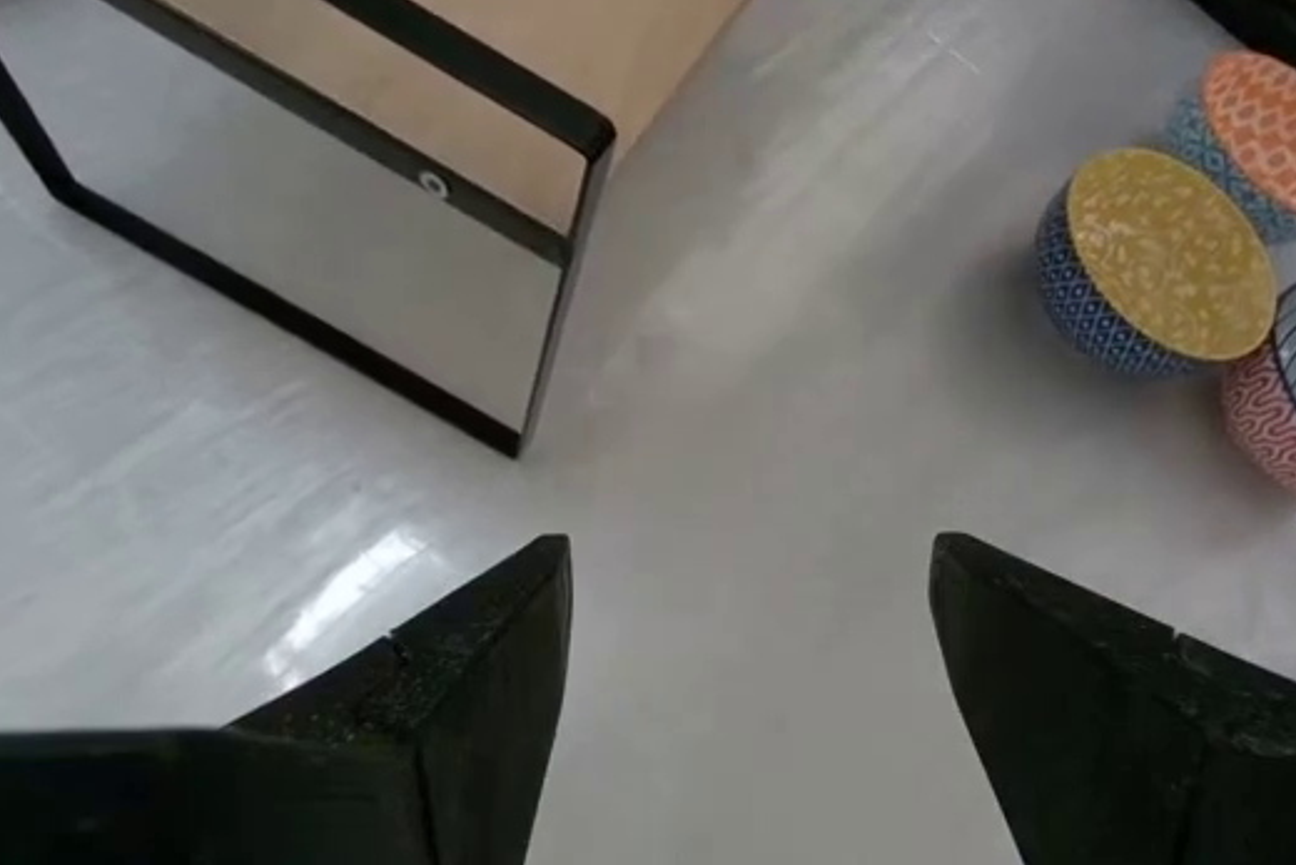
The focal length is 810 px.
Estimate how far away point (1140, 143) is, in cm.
50.6
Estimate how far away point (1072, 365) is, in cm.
41.9
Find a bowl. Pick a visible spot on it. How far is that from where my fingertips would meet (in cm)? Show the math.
Where the fingertips would meet: pixel (754, 574), depth: about 11.0 cm
Bowl: pixel (1157, 282), depth: about 39.5 cm
Ahead = object depth - fingertip depth = 39.5 - 11.0 = 28.5 cm
Right of the fingertips: about 22.5 cm
Down from the fingertips: about -9.3 cm
Total distance = sqrt(ahead^2 + right^2 + down^2) = sqrt(28.5^2 + 22.5^2 + (-9.3)^2) = 37.5 cm
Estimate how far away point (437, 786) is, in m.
0.06
